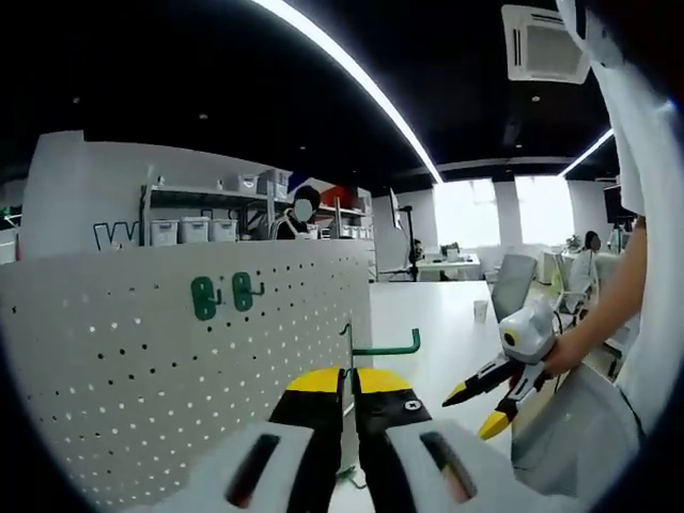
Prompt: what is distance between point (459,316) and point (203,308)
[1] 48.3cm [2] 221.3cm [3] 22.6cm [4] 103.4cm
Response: 4

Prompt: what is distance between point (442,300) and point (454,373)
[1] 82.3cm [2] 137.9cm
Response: 1

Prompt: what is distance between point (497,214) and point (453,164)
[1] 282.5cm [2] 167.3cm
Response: 2

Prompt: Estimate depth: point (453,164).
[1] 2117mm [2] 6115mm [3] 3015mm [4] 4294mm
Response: 4

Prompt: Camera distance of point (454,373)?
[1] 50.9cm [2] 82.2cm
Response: 1

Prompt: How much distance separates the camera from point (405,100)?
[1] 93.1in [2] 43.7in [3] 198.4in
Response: 1

